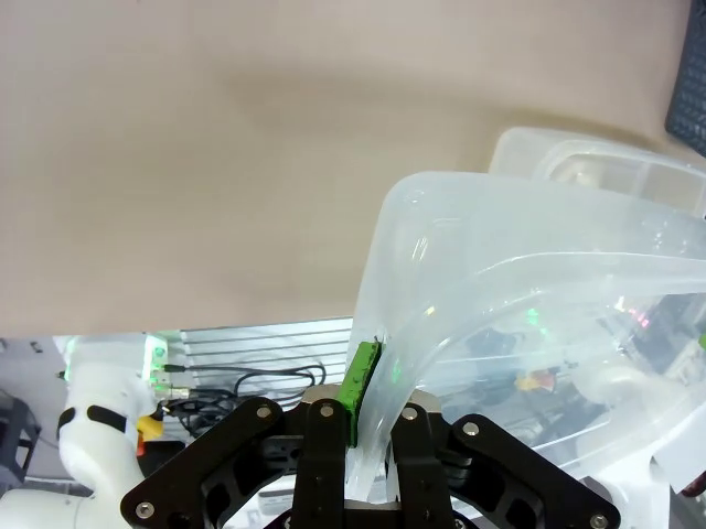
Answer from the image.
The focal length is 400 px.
Between the surface at (306, 297) and the surface at (150, 205), the object deeper in the scene is the surface at (306, 297).
A string stretched from the surface at (306, 297) to the surface at (139, 63) would measure twenty-nine centimetres.
The picture puts the surface at (59, 60) at a depth of twenty-two centimetres.
From where the picture was taken, the surface at (158, 204) is about thirty-three centimetres away.
Relative to the camera, the surface at (271, 58) sits at a depth of twenty-eight centimetres.
Between the surface at (19, 330) and the surface at (139, 63), the nearer to the camera turns out to be the surface at (139, 63).
The vector from the surface at (271, 58) to the surface at (19, 330) has a length of forty-three centimetres.
Between the surface at (59, 60) and the surface at (158, 204), the distance is sixteen centimetres.
